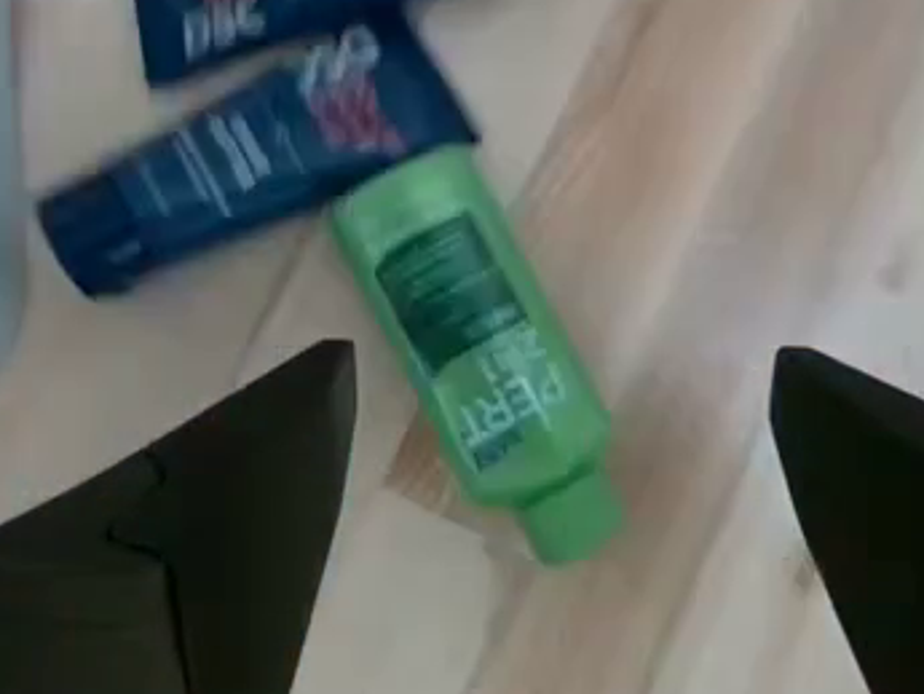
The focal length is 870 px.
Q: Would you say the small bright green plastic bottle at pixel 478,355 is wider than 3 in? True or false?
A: false
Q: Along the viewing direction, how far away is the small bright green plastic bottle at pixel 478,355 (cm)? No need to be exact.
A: approx. 19 cm
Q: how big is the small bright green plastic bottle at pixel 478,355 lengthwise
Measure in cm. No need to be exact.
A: approx. 10 cm
